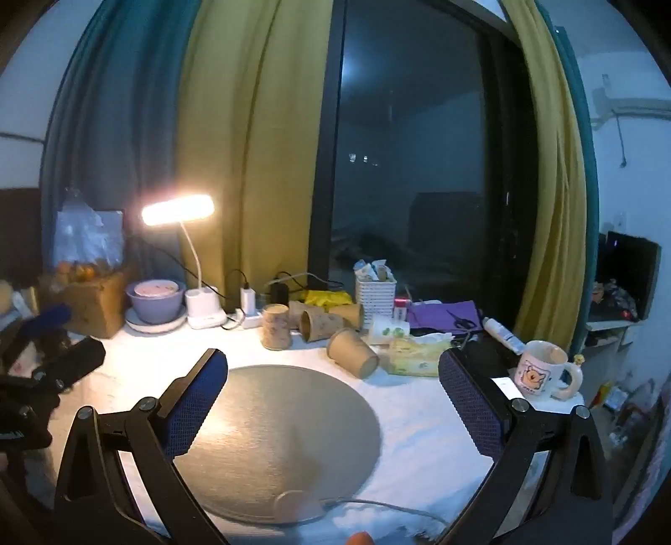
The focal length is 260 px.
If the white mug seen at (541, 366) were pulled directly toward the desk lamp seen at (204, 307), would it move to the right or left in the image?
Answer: left
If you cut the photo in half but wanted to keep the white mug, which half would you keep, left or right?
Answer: right
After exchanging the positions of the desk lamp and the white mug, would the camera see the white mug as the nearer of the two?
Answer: no
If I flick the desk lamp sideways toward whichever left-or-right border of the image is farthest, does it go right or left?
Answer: right
